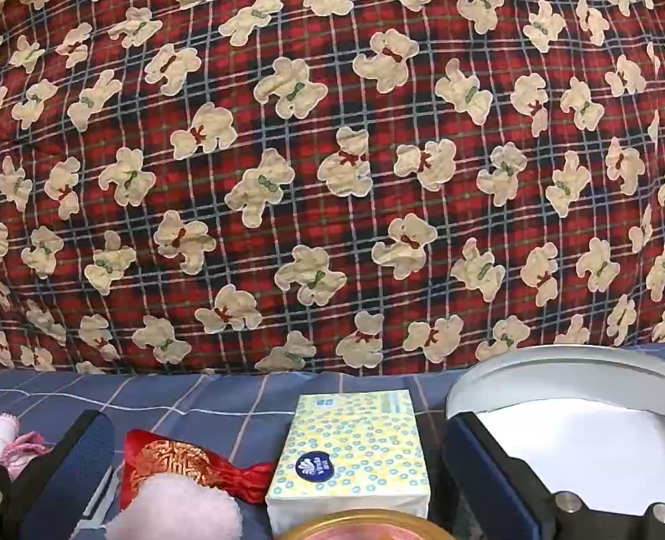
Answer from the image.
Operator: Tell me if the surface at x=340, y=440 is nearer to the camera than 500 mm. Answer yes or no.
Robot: Yes
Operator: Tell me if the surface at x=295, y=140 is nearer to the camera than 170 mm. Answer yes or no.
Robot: No
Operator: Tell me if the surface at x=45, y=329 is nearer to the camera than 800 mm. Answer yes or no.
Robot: Yes
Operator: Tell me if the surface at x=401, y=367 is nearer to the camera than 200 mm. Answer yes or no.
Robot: No
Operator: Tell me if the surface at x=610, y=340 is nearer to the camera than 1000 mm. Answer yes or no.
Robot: Yes
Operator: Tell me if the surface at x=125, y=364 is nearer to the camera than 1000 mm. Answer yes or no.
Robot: Yes
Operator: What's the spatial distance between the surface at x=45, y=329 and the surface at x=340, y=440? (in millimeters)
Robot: 475 mm
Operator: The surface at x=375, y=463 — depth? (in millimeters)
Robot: 216 mm
